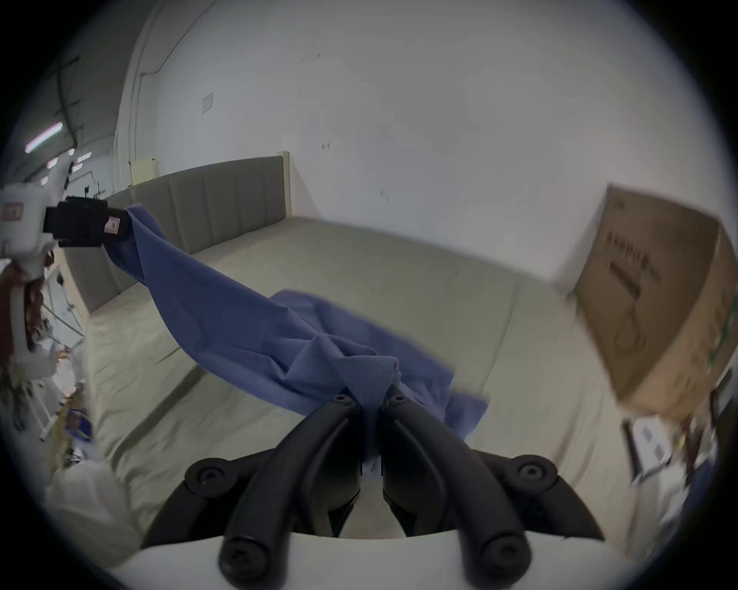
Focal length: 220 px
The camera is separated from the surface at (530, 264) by twenty-nine inches.
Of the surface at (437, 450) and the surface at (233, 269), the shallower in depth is the surface at (437, 450).
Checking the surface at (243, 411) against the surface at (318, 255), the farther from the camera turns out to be the surface at (318, 255).
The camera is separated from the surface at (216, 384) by eleven inches.
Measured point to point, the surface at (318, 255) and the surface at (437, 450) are twenty-seven inches apart.
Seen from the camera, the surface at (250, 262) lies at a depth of twenty-five inches.
